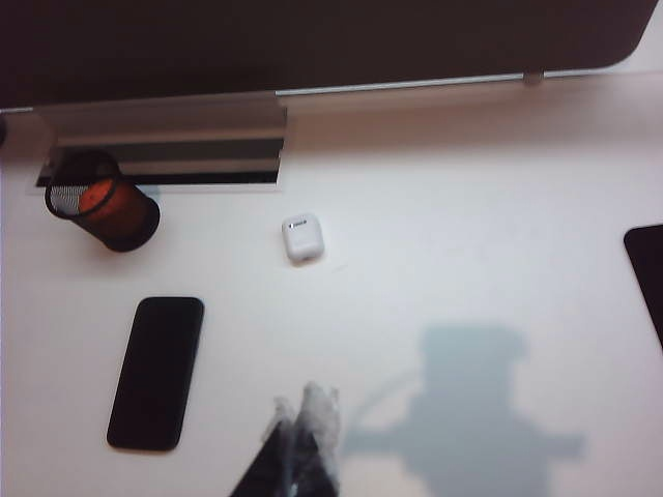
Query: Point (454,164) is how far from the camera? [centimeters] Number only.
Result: 57.0
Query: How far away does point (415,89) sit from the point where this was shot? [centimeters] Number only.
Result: 62.8
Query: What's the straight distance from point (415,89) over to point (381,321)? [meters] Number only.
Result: 0.320
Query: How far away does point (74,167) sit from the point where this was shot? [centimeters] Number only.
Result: 56.8
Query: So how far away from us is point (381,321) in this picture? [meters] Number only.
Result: 0.505
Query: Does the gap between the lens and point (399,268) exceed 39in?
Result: no
